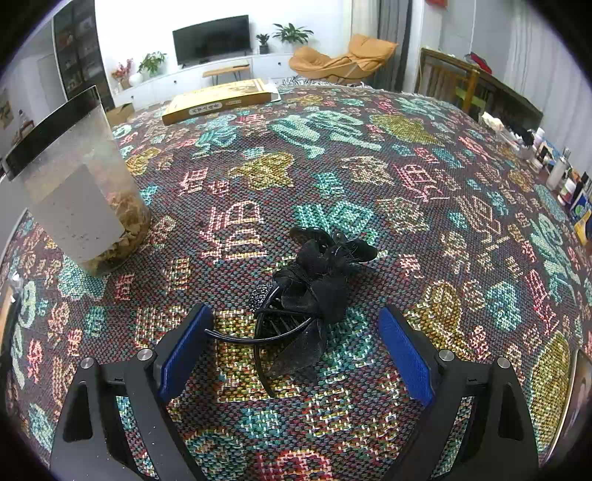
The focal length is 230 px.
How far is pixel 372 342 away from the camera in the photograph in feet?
0.352

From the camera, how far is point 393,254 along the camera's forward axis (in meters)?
0.141

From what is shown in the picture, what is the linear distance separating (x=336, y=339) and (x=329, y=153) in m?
0.178

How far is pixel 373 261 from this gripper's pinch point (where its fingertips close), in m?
0.057

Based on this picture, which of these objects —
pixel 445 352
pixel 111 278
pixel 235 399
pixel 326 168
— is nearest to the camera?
pixel 445 352

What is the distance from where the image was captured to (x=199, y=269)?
13.7cm

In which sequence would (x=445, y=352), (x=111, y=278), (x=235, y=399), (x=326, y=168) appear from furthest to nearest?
1. (x=326, y=168)
2. (x=111, y=278)
3. (x=235, y=399)
4. (x=445, y=352)

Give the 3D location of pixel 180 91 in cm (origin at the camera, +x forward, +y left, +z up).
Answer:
(201.4, 133.4, 182.0)

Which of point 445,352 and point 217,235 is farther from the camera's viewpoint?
point 217,235

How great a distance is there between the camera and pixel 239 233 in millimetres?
155

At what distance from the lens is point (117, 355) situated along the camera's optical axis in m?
0.099

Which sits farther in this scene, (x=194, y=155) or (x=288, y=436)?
(x=194, y=155)

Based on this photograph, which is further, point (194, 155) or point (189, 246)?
point (194, 155)

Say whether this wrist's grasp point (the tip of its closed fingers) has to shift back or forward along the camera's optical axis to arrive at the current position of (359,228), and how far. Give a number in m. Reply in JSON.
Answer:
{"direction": "forward", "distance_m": 0.025}

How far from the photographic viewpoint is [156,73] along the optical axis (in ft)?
5.902

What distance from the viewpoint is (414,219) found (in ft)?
0.527

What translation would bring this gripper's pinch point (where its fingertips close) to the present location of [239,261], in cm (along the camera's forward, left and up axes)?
(1.1, 3.4, 2.6)

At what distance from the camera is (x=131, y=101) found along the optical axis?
74.86 inches

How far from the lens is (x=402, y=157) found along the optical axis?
0.715 feet

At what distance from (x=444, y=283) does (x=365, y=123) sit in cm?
24.3

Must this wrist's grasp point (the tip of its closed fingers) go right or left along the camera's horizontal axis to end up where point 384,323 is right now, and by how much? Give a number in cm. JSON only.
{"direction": "right", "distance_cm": 4.4}

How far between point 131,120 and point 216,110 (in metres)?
0.254

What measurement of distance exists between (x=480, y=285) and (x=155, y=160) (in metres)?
0.347

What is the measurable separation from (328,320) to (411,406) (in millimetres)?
67

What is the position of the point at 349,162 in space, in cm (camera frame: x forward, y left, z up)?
(20.6, -5.4, 7.9)

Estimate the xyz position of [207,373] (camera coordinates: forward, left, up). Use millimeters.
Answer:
(99, 44, -66)

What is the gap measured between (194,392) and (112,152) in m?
0.157
